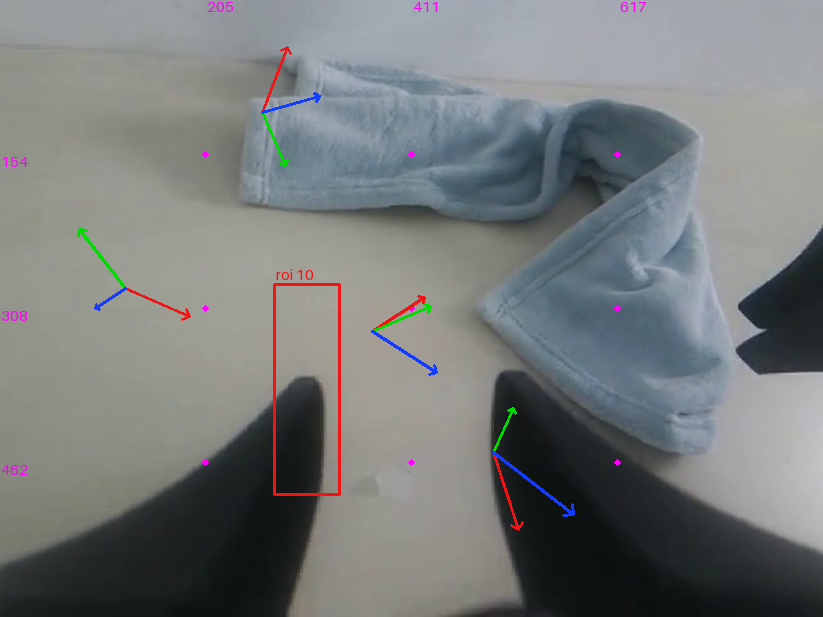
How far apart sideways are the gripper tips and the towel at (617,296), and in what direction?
Right: 14.3 cm.
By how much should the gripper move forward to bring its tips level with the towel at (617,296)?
~30.9 cm.
